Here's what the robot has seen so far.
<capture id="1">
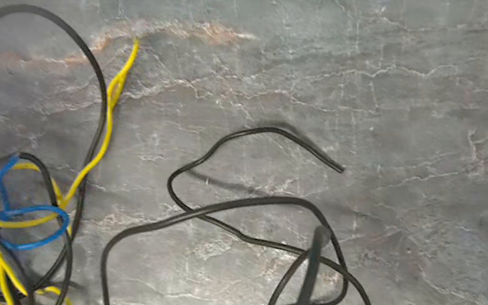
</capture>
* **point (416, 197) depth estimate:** 21.4 cm
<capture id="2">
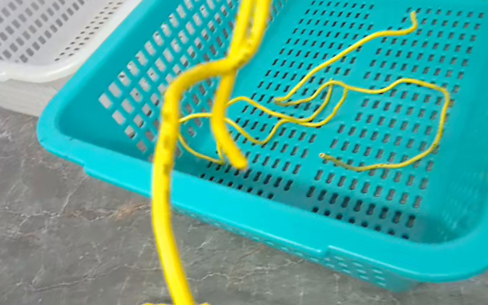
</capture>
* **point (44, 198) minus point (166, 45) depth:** 5.3 cm
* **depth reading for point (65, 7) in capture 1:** 28.2 cm
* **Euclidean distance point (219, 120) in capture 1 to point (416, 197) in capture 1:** 11.4 cm
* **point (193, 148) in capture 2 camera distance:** 35.5 cm
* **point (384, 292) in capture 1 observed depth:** 20.9 cm
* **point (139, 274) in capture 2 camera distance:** 30.4 cm
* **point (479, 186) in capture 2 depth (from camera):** 17.7 cm
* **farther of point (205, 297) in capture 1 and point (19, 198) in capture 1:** Point (19, 198) in capture 1
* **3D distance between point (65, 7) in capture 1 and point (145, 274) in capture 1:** 16.5 cm
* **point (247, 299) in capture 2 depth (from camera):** 26.9 cm
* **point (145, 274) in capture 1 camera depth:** 24.0 cm
